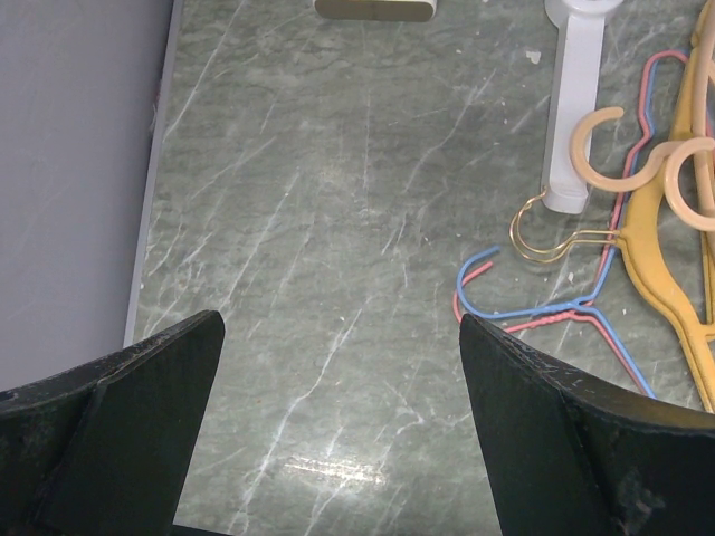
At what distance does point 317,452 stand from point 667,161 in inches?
13.56

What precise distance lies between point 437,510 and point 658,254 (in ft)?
0.862

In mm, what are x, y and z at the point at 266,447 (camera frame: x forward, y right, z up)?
(369, -76, -149)

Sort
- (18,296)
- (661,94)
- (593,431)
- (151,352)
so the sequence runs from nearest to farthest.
(593,431) < (151,352) < (18,296) < (661,94)

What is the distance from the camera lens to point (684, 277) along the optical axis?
34.3 cm

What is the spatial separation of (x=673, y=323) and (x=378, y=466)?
25.4cm

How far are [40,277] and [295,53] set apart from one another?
0.280m

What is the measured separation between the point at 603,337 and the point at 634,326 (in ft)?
0.082

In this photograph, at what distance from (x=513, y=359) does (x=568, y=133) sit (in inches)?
11.73

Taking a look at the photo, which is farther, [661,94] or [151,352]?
[661,94]

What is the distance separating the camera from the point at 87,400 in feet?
0.268

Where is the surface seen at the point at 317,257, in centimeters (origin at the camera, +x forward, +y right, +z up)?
(37.7, -3.3, 1.2)

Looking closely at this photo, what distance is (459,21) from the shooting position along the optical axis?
0.380 metres

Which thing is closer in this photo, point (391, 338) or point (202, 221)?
point (391, 338)

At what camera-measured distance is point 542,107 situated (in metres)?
0.367

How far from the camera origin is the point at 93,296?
0.382 m

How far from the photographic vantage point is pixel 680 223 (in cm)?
34.7

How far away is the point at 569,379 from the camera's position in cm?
9.1

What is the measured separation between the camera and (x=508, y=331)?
1.164 feet

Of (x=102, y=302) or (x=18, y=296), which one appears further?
(x=102, y=302)

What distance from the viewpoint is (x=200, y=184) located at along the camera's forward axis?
394mm

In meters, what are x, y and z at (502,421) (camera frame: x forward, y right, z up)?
(0.113, 0.038, -0.039)

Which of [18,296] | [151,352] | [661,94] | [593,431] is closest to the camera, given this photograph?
[593,431]
